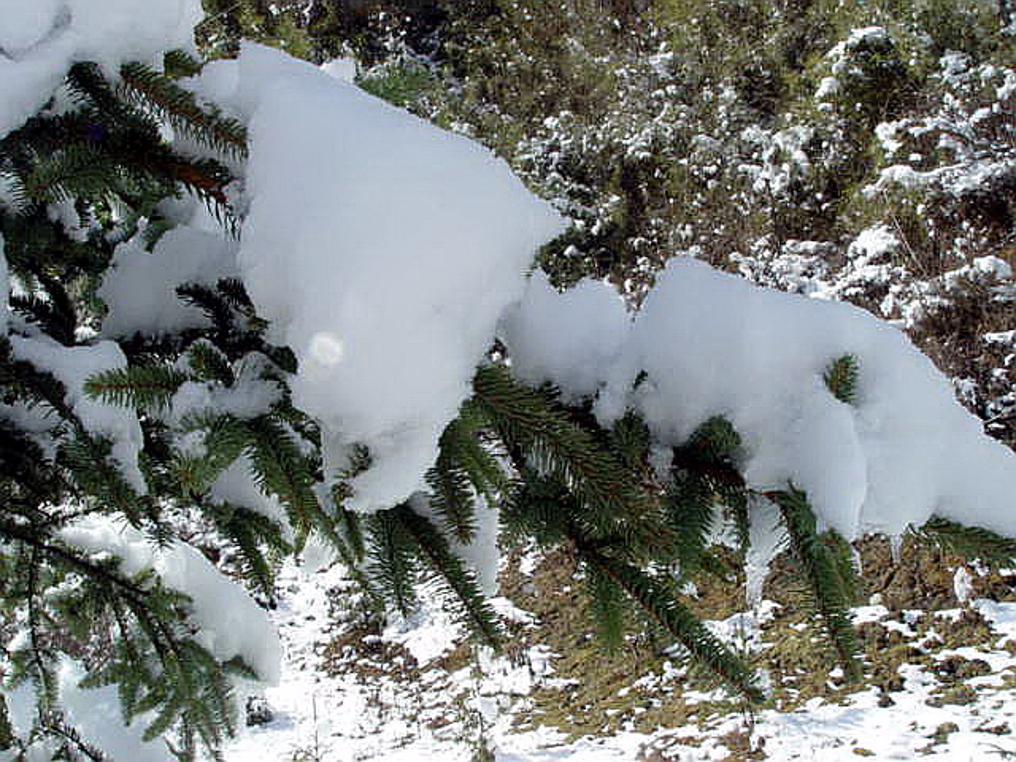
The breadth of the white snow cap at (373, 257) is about 0.22 m.
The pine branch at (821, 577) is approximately 0.03 m in width.
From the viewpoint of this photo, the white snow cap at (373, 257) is 0.67 m away.
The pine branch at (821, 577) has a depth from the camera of 0.75 m.
